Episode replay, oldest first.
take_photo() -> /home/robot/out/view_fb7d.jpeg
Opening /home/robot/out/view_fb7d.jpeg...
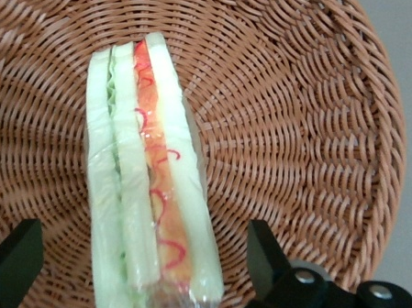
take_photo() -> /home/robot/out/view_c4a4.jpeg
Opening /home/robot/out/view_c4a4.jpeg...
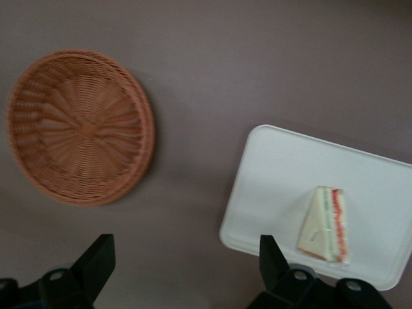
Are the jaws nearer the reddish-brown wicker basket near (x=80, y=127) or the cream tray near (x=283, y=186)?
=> cream tray
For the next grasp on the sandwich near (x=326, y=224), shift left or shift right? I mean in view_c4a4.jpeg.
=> right
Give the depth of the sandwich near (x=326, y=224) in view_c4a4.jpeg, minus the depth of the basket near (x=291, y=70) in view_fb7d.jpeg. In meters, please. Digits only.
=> 0.221
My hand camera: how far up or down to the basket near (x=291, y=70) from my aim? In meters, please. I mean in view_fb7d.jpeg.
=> up by 0.066
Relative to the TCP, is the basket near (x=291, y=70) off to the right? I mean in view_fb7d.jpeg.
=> yes
